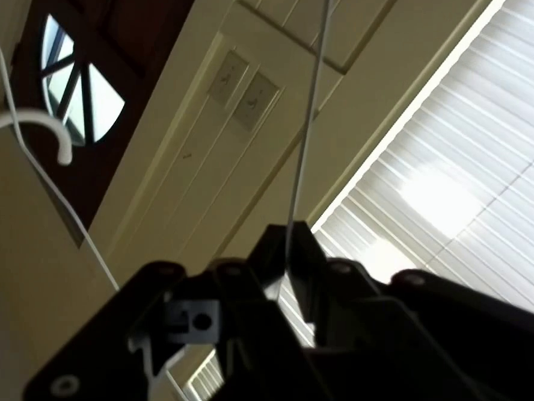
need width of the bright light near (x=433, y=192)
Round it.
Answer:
About 7 centimetres.
